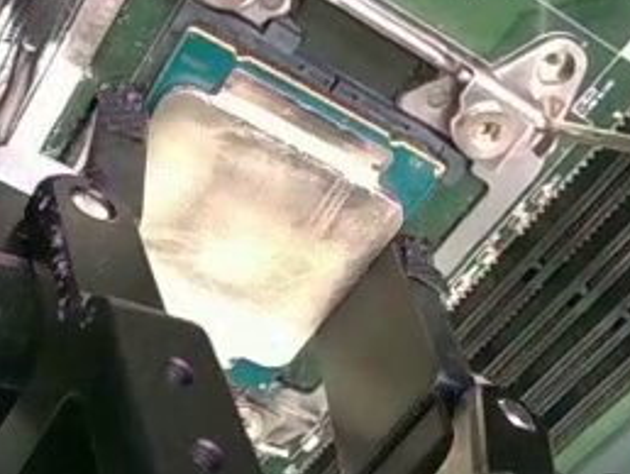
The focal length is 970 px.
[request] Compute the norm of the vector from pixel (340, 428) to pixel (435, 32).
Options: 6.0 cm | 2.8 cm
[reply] 6.0 cm
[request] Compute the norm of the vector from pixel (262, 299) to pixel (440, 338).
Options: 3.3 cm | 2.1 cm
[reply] 3.3 cm
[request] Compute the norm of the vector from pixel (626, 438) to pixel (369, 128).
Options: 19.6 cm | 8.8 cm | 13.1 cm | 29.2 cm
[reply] 8.8 cm
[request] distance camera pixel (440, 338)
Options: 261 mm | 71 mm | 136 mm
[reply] 136 mm
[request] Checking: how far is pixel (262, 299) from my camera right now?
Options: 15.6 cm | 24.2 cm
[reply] 15.6 cm
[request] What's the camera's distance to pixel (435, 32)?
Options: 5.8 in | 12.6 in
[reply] 5.8 in
